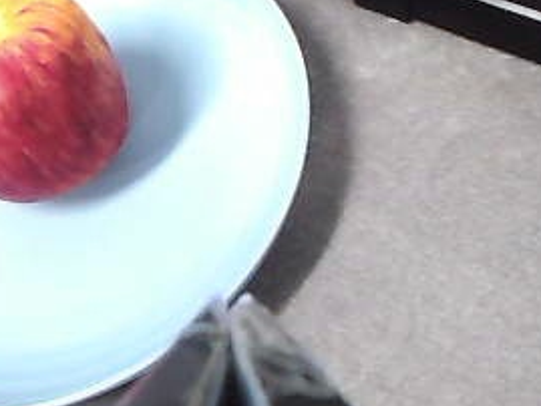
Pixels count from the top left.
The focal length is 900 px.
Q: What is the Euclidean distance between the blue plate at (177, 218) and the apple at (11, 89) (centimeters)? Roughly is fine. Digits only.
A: 7
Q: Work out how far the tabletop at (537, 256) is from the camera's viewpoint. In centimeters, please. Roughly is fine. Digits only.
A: 29
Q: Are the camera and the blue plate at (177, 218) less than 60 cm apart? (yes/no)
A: Yes
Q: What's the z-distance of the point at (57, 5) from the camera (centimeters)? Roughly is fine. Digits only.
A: 29
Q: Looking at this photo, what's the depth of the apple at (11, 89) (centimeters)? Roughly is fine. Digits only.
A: 27
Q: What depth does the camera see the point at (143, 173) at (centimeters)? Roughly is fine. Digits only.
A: 32
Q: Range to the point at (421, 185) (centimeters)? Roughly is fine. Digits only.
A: 31
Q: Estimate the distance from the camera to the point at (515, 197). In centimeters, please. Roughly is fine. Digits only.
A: 30
